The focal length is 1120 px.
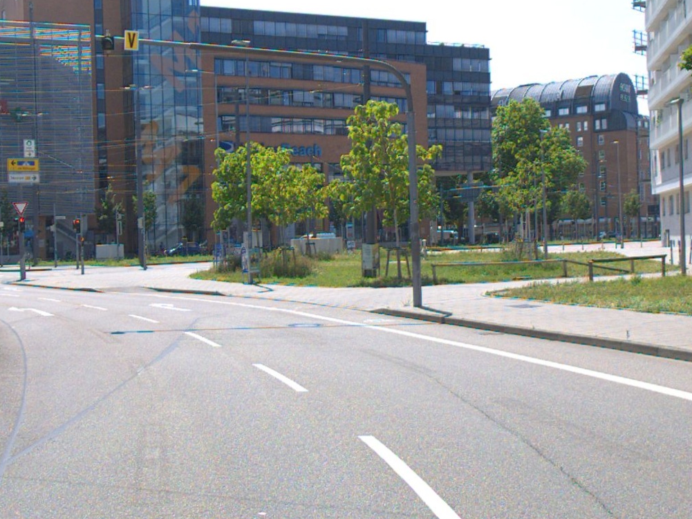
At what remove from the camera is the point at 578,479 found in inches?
290

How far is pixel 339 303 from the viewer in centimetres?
2990

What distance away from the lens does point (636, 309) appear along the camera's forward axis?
21.2 metres

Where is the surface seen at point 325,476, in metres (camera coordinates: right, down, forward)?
(-0.14, 1.40, 7.57)

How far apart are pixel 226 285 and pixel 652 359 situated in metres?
30.0

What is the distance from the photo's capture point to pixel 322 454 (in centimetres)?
842

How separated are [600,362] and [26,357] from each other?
827cm

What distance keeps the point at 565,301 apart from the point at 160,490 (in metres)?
17.9

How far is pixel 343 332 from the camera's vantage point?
20.9m

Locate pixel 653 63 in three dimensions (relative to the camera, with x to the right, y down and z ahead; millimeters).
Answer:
(21454, -13057, 77650)

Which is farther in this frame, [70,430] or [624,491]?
[70,430]

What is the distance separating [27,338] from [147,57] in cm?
679

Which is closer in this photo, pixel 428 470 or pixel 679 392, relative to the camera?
pixel 428 470

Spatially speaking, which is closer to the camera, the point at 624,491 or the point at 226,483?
the point at 624,491

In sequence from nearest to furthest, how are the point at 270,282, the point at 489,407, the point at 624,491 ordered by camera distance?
the point at 624,491 → the point at 489,407 → the point at 270,282

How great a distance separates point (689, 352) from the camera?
1441cm

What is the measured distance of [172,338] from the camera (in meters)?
19.7

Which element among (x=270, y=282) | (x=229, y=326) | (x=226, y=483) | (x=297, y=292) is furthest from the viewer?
(x=270, y=282)

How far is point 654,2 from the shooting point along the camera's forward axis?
249ft

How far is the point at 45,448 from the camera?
28.7ft

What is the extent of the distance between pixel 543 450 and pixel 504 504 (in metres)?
1.92

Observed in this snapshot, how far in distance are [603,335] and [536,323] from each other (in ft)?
9.25

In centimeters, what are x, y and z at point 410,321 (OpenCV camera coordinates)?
(136, 125, 2360)
